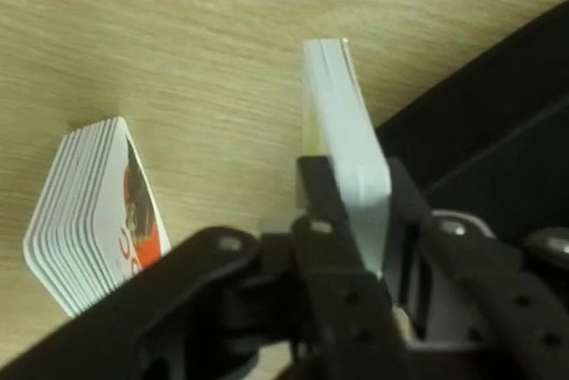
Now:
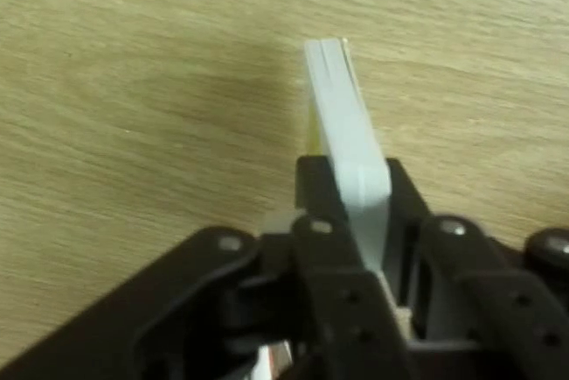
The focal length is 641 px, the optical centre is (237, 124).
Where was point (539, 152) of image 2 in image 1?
[354, 12]
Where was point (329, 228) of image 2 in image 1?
on the gripper
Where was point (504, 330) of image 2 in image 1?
on the gripper
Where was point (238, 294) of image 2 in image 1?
on the gripper
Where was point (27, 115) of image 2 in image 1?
out of view
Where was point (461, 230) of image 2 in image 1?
on the gripper
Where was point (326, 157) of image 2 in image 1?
on the gripper
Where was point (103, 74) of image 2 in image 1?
out of view
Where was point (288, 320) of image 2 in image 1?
on the gripper
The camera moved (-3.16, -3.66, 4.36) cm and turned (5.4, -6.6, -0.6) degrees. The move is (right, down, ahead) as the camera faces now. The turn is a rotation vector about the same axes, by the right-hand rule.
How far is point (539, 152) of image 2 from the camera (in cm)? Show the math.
In image 1: (354, 12)
Lens distortion: small
Without the rotation = (354, 12) rotated by (-5.4, 6.6, 0.6) degrees = (431, 73)
Shift in x = 431 - 539 = -108 px
Pixels from centre = 431 - 237 = 194 px
Depth = (focal length * move right - pixels from centre * move ahead) / shift = (641 * (-3.16) - 194 * 4.36) / (-108) = (-2025.56 - 845.84) / (-108) = -2871.4 / (-108) = 26.6 cm
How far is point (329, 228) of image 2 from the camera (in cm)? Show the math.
In image 1: it moves with the camera, so can't triangulate
Depth ~ 12.8 cm
